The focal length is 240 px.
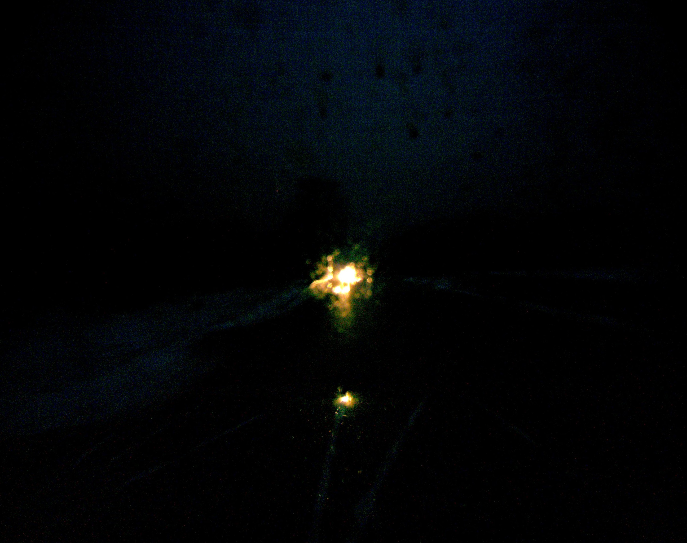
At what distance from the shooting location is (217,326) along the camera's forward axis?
8586mm

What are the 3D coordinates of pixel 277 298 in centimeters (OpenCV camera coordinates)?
(-465, 166, 1667)

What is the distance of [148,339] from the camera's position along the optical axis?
310 inches

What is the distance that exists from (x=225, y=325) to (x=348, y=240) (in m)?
30.3

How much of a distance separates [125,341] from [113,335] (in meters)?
1.85

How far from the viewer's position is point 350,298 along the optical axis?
14208 mm

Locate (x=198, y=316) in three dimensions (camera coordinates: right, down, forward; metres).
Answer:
(-7.21, 2.06, 11.85)

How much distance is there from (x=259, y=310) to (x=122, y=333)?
5.07m

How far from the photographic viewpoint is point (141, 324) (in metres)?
10.7

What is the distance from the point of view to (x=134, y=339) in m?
7.91

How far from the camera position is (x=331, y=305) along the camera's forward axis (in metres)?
11.7

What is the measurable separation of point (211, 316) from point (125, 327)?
3.27 metres

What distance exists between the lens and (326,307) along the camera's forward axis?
438 inches

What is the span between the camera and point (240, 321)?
9.11 m

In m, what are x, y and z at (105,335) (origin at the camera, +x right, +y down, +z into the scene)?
(-8.70, 2.22, 8.78)

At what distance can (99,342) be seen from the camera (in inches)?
308
